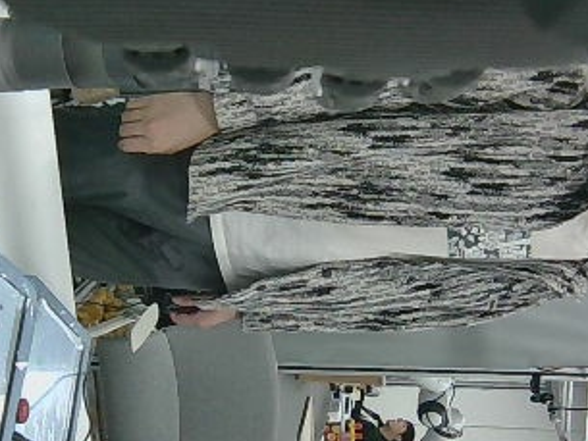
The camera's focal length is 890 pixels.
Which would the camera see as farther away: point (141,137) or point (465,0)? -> Point (141,137)
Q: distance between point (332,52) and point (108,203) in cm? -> 124.3 cm
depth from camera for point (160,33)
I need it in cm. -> 10.1 cm
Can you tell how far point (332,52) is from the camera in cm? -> 10.4 cm
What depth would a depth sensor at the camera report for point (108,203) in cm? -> 131.5 cm
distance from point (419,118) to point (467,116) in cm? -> 6.2 cm
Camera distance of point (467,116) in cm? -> 118.3 cm
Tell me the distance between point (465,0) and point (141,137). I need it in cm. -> 113.3 cm
